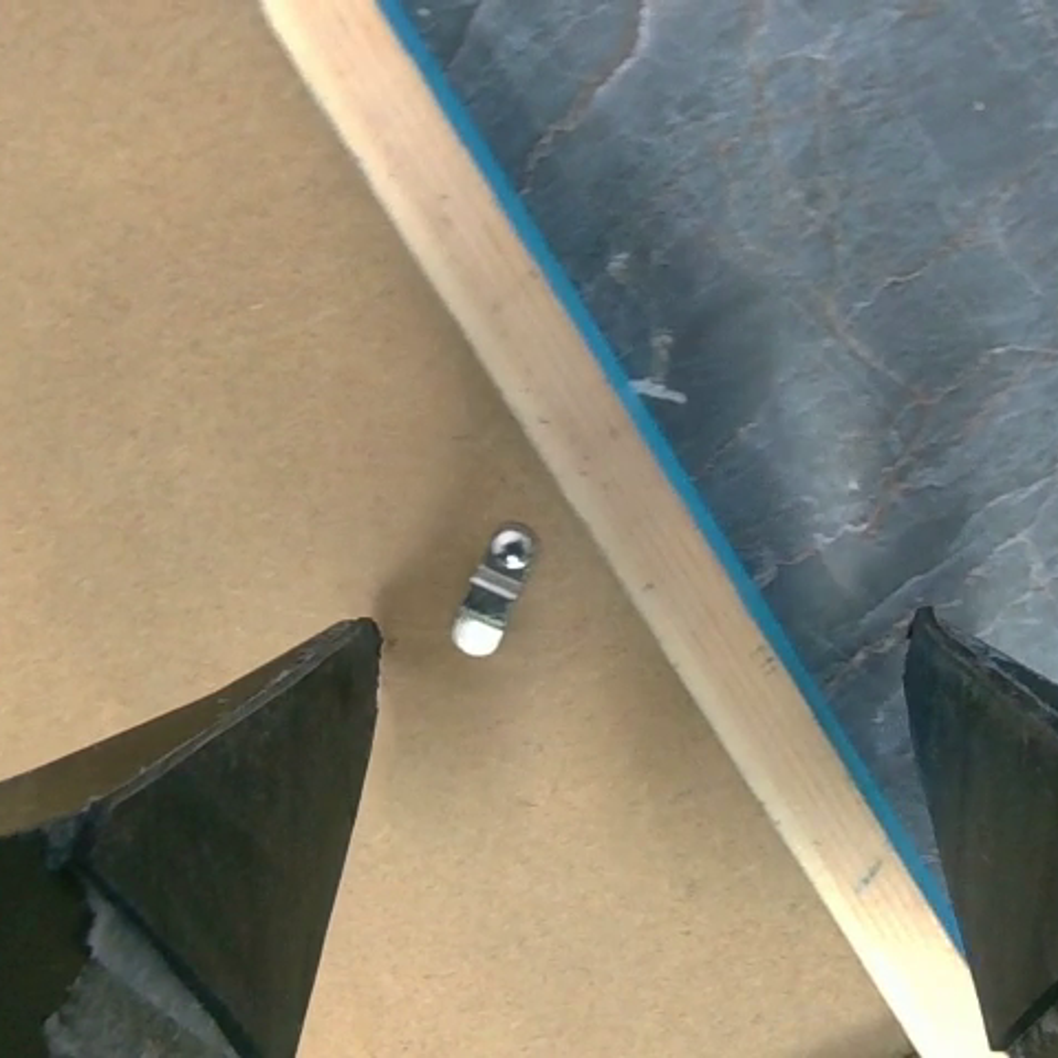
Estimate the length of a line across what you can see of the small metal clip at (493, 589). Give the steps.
True size ≈ 2.3 cm
Opposite edges: (466, 654), (521, 526)
Size in the image = √((521 − 466)² + (654 − 526)²) = 139 px
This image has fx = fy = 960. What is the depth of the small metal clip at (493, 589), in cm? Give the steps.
Distance from the camera = focal length × true size / size in the image = 960 × 2.3 / 139 = 15.9 cm
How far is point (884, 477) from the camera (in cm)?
15.5
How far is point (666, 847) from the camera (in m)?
0.165
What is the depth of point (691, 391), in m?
0.154
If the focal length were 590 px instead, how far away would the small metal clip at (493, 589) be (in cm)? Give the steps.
Distance from the camera = focal length × true size / size in the image = 590 × 2.3 / 139 = 9.8 cm
